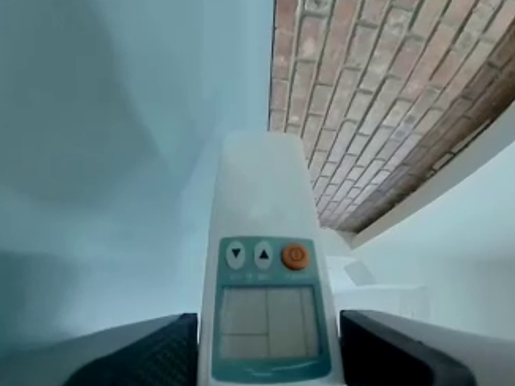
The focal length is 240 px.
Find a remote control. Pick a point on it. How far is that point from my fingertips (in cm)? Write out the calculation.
Where the fingertips would meet: pixel (285, 305), depth ≈ 11.0 cm
Remote control: pixel (266, 274), depth ≈ 9.2 cm
Forward = object depth - fingertip depth = 9.2 - 11.0 = -1.8 cm
Right of the fingertips ≈ -0.9 cm
Down from the fingertips ≈ -2.2 cm
Distance = √(forward² + right² + down²) = √((-1.8)² + (-0.9)² + (-2.2)²) = 3.0 cm
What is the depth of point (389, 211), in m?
1.211
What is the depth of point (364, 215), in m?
1.304
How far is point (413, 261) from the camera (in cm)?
153.6
